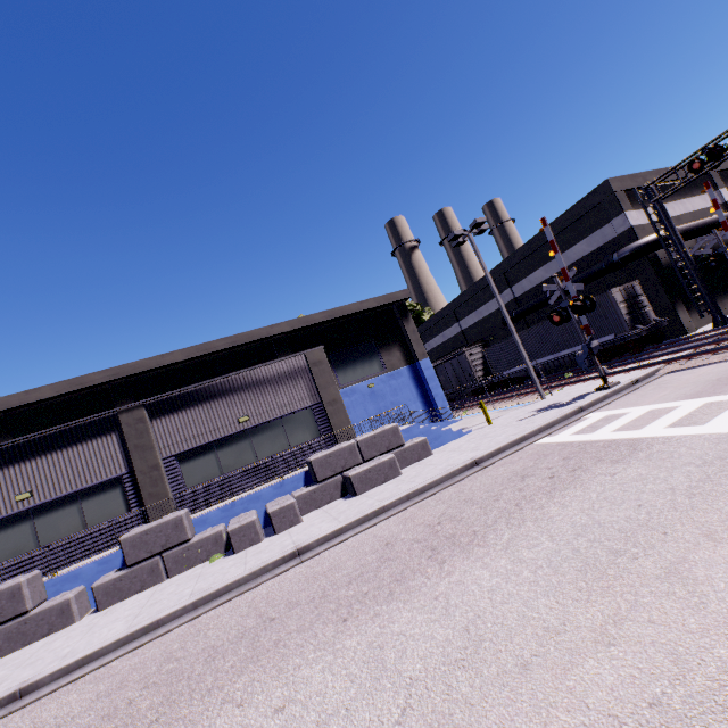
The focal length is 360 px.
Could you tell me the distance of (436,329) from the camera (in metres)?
46.2

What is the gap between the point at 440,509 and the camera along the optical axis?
918 centimetres

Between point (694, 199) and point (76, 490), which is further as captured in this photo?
point (694, 199)

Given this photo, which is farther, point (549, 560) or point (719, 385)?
point (719, 385)

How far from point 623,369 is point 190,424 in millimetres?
19752

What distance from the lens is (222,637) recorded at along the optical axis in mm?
6828

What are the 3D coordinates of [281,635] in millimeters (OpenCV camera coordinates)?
(-1375, 4524, 6070)

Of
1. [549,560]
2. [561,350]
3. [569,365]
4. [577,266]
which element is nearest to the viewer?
[549,560]

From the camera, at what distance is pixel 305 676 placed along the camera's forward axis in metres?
4.79

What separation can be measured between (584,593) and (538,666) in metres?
1.19

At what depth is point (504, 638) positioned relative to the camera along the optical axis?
13.4 ft

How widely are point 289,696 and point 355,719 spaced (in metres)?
1.19

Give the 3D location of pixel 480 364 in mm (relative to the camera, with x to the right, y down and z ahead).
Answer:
(10921, 53, 34094)

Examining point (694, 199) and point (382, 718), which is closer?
point (382, 718)

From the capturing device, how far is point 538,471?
912 centimetres

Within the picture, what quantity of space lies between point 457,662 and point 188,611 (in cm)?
738

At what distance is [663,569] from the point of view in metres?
4.20

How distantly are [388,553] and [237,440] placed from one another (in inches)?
406

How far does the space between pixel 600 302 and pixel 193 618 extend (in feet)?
79.0

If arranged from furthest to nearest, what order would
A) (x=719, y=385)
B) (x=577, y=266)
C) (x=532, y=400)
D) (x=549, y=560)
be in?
(x=577, y=266) > (x=532, y=400) > (x=719, y=385) > (x=549, y=560)

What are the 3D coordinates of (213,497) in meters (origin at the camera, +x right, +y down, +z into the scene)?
(-6.25, 5.54, 15.09)

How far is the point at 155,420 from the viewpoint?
49.8 feet

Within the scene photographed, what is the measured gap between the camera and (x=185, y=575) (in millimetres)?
11461
